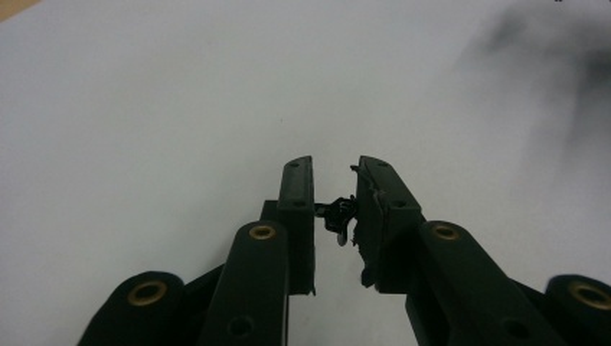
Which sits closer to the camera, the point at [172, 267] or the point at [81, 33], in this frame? point at [172, 267]
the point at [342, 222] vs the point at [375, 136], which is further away point at [375, 136]
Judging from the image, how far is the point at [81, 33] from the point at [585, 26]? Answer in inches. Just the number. 15.9
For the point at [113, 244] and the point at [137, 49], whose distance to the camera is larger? point at [137, 49]
